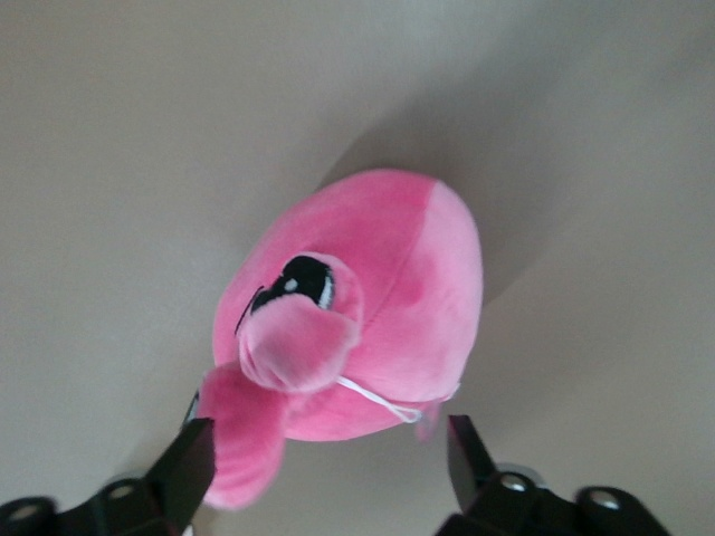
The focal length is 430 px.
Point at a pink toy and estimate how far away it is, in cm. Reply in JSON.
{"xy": [368, 302], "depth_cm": 19.0}
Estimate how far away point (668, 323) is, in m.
0.32
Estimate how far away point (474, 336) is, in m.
0.24
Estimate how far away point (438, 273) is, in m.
0.21
